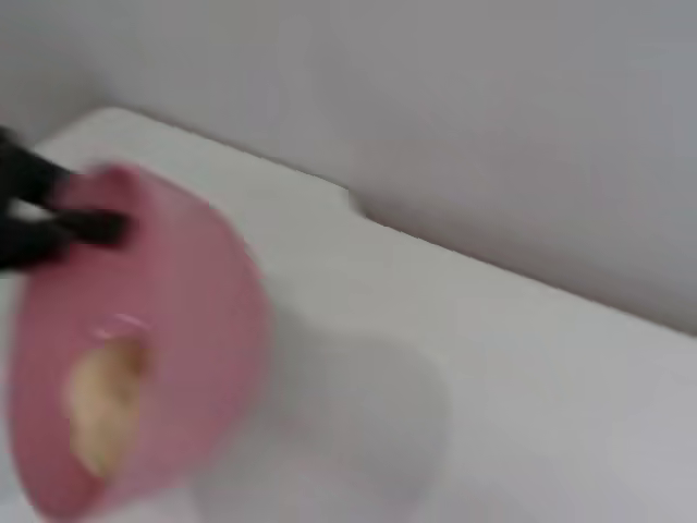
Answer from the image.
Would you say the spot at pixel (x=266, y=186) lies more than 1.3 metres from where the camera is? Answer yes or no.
No
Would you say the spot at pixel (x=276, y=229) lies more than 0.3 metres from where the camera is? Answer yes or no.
Yes
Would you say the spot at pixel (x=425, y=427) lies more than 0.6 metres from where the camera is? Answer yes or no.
No
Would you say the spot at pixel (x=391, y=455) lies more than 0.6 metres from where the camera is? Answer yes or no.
No
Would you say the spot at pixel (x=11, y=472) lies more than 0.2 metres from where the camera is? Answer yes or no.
Yes
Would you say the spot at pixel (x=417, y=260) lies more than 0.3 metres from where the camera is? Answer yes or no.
Yes
